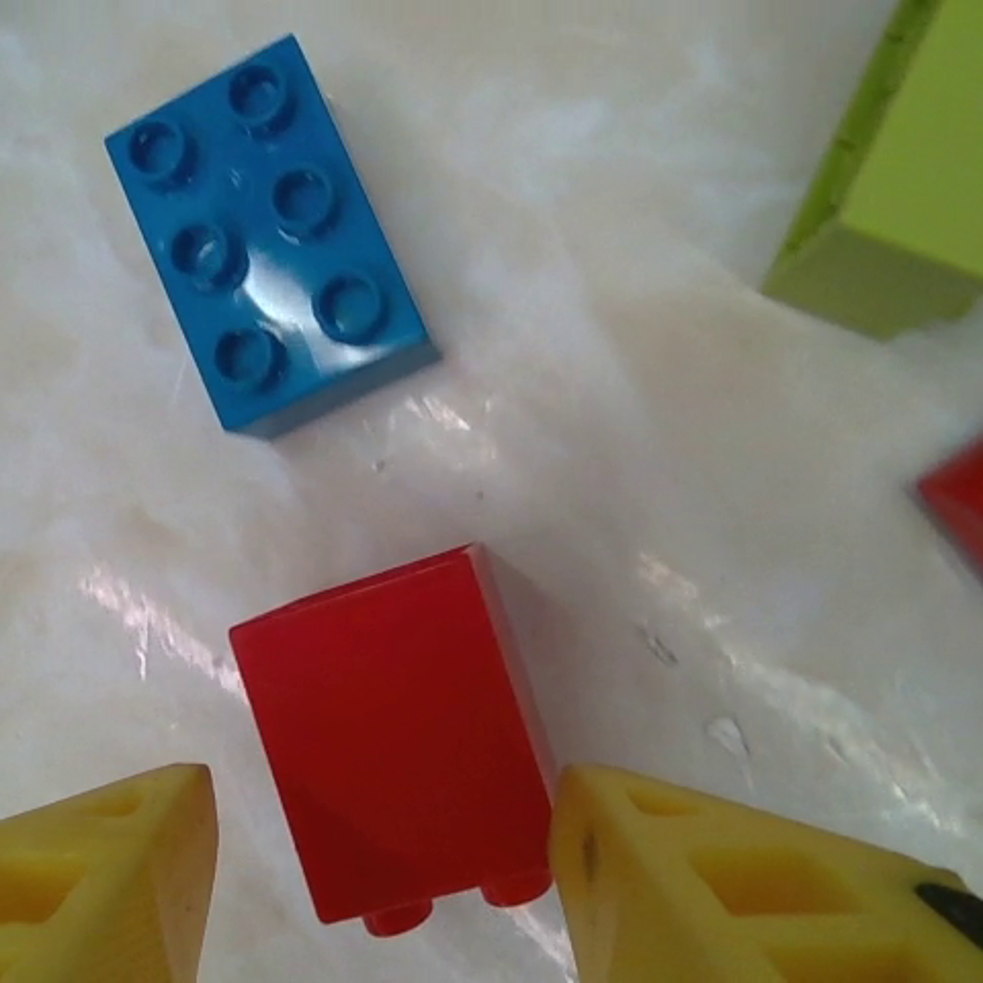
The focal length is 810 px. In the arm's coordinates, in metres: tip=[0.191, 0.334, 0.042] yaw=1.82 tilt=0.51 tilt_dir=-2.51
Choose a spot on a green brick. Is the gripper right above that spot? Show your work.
Green brick: pixel (920, 216)
Going straight down, the gripper lands at: (391, 803)
Offset right in the picture ~ 0.058 m
Offset up in the picture ~ 0.067 m
Picture right, in the arm's axes = (cos(yaw), sin(yaw)) = (cos(1.82), sin(1.82)) = (-0.247, 0.969)
Picture up, in the arm's axes = (-sin(yaw), cos(yaw)) = (-0.969, -0.247)
Move = offset right * picture right + offset up * picture up = 0.058 * (-0.247, 0.969) + 0.067 * (-0.969, -0.247) = (-0.079, 0.040) m
Target = tip + move = (0.191, 0.334) + (-0.079, 0.040) = (0.112, 0.374) m
Distance to move = sqrt((-0.079)**2 + 0.040**2) = 0.089 m
Lined up (within 0.02 m)? 0.089 >= 0.02, so no
